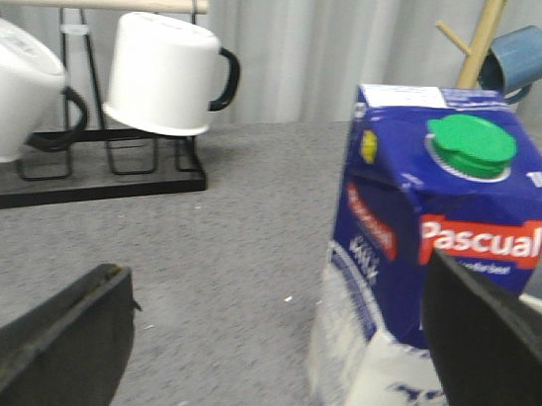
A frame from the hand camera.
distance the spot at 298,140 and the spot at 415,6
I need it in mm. 246 mm
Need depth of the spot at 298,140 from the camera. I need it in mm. 646 mm
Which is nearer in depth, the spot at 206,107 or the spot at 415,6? the spot at 206,107
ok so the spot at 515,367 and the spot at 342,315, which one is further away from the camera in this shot the spot at 342,315
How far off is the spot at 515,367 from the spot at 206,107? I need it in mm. 403 mm
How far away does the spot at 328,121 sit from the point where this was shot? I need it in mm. 710 mm
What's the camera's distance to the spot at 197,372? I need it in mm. 326 mm
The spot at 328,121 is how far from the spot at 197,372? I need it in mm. 468 mm
